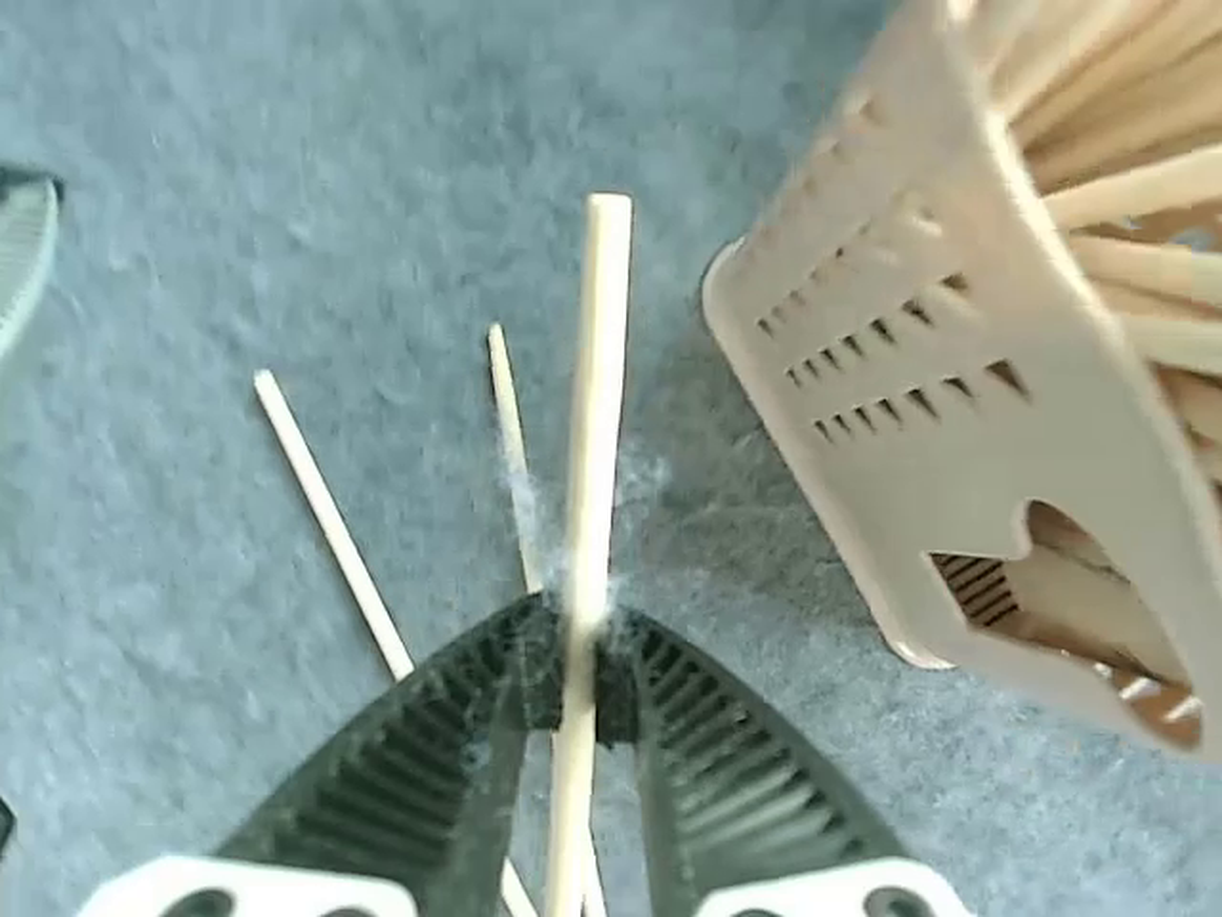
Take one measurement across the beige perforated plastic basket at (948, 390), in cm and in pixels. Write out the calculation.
Real size ~ 12.4 cm
Edge pixels: (817, 138), (1137, 733)
Size in the image = sqrt((1137 - 817)**2 + (733 - 138)**2) = 676 px
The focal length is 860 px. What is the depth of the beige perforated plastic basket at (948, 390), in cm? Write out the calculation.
Depth = focal length * real size / size in the image = 860 * 12.4 / 676 = 15.8 cm
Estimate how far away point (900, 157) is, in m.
0.14
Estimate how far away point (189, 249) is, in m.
0.24
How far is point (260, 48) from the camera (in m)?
0.25
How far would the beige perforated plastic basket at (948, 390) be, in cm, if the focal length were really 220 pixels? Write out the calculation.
Depth = focal length * real size / size in the image = 220 * 12.4 / 676 = 4.0 cm
